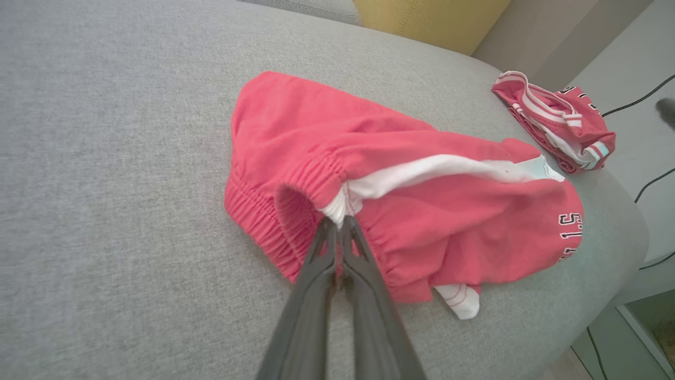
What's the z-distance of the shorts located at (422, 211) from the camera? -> About 128 millimeters
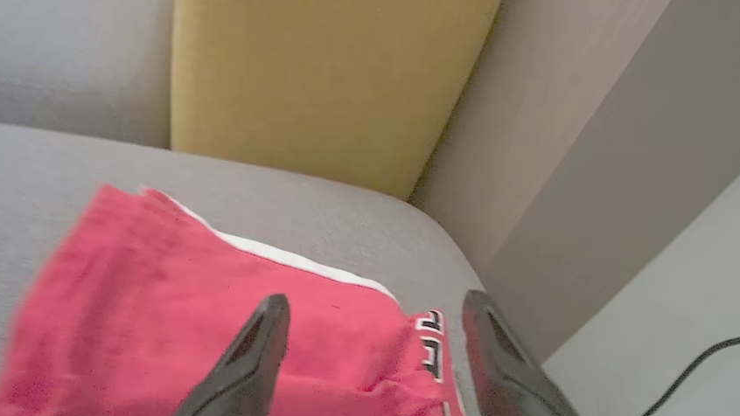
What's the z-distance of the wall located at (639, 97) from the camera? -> About 377 millimeters
